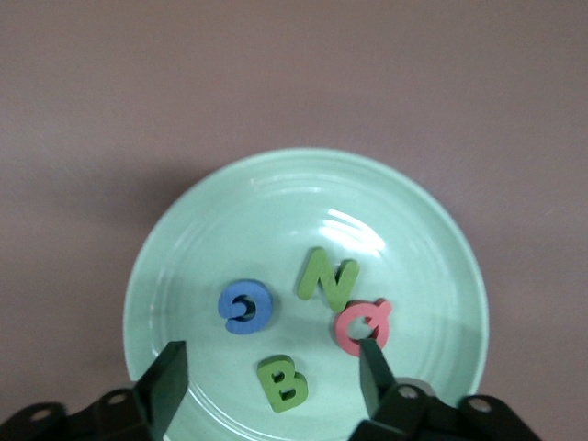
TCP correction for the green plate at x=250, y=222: left by 1.6 cm, then up by 5.4 cm
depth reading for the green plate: 20.8 cm
